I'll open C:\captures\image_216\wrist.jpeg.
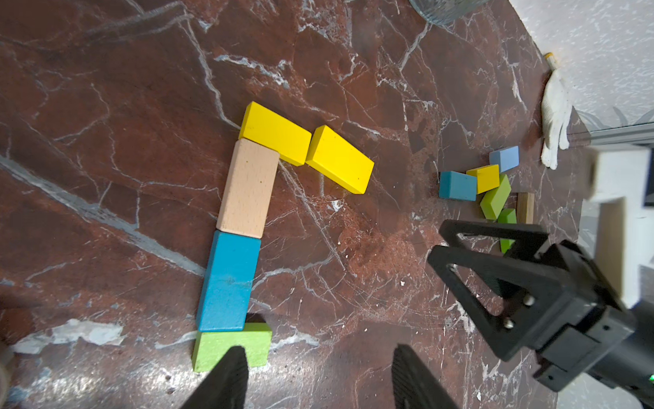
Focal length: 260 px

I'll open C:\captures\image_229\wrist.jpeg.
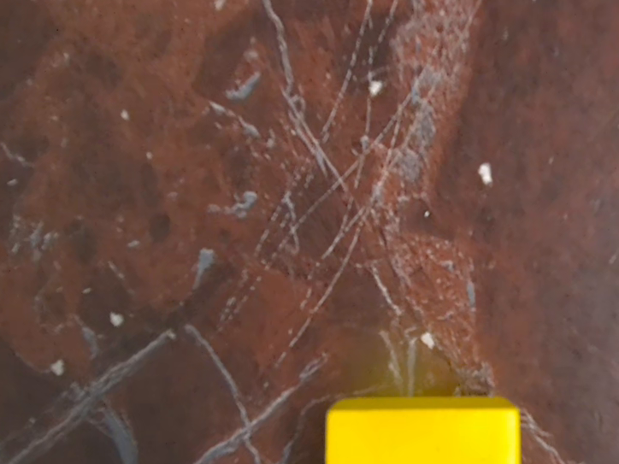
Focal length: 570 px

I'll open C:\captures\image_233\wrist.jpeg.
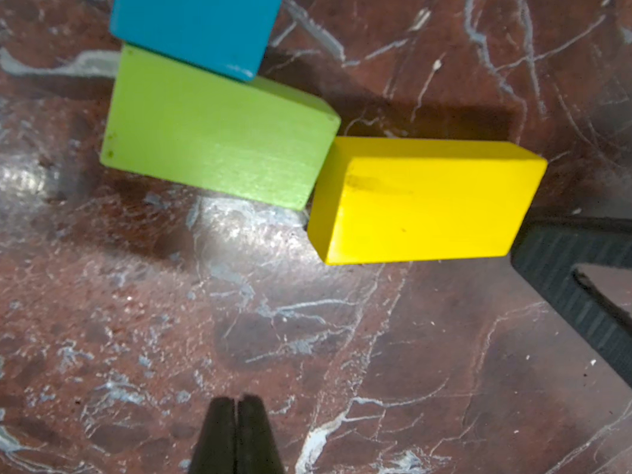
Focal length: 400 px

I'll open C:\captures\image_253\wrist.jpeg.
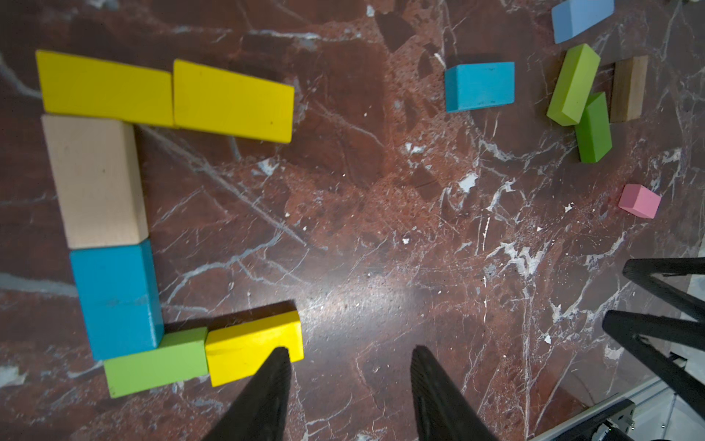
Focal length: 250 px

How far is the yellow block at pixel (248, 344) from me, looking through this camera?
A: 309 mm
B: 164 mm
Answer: B
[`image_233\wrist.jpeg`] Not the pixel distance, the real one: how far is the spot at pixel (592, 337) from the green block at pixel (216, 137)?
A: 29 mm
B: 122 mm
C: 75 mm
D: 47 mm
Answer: B
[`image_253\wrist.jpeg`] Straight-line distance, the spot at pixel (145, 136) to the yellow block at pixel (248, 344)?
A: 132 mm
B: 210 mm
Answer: A
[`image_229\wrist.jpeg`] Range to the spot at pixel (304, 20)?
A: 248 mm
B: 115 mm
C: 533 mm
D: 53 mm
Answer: B
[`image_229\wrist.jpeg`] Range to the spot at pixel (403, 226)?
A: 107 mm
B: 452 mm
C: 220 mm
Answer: A
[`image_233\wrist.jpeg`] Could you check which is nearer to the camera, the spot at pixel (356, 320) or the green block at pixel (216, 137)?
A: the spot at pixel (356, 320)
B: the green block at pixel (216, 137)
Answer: B
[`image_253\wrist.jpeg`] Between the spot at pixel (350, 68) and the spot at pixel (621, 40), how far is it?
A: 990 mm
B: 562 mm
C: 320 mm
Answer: C
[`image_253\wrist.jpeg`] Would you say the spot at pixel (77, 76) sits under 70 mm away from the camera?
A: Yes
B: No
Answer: B
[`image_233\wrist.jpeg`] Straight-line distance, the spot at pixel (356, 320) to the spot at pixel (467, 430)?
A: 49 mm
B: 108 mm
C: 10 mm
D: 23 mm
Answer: B
